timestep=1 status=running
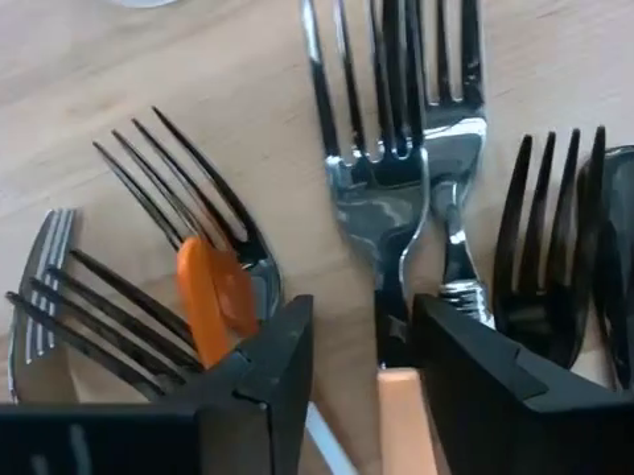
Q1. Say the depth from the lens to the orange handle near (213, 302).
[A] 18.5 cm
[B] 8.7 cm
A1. B

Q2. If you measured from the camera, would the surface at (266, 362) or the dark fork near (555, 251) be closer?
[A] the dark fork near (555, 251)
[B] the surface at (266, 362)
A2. B

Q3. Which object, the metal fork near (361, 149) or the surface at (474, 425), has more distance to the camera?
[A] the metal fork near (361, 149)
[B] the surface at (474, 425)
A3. A

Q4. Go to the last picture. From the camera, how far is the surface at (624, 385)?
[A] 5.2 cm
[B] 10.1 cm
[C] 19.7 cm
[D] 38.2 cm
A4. B

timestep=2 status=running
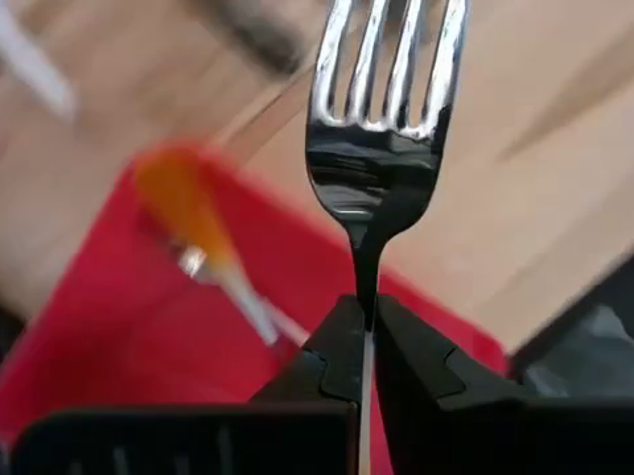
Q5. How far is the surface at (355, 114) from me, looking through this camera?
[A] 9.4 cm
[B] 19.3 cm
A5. A

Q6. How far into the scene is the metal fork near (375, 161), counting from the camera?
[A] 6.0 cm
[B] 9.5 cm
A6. B

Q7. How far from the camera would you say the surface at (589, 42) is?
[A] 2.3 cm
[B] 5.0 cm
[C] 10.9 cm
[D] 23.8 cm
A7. D

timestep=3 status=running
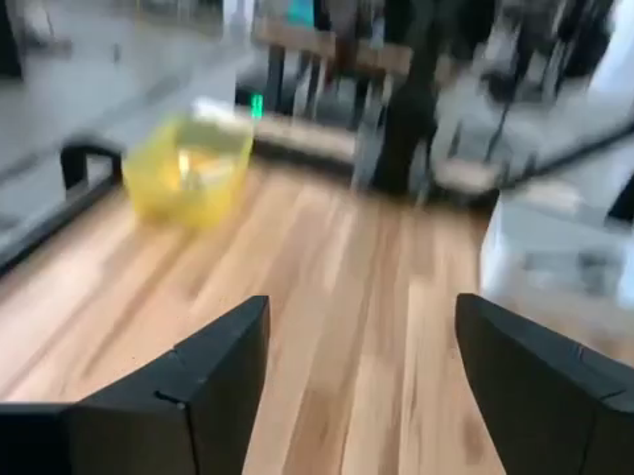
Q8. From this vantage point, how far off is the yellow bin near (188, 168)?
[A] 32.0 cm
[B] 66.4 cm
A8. B

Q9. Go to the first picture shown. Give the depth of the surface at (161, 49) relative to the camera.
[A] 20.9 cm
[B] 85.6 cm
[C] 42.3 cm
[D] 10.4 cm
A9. D

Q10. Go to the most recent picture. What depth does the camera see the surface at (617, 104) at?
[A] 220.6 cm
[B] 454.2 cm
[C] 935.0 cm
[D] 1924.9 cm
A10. B

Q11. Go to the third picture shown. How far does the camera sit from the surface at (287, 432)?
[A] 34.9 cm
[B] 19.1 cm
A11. A

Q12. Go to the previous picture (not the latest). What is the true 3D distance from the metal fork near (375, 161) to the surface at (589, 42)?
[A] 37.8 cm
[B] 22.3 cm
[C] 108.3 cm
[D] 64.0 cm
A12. B

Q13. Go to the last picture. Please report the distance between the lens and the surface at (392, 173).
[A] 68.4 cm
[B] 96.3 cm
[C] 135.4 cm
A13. A

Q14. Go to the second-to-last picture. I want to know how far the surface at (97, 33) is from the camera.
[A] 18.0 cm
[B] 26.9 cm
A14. A

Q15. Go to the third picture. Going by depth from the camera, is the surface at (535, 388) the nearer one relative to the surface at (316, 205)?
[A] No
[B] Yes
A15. B

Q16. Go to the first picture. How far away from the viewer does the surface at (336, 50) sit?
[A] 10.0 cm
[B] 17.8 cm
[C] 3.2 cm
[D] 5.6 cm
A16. A

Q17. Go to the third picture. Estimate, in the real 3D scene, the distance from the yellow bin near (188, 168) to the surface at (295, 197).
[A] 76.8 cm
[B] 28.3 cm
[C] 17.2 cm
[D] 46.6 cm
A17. C

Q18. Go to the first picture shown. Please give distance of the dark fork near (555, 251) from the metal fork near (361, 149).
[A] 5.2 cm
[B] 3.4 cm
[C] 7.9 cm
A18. A

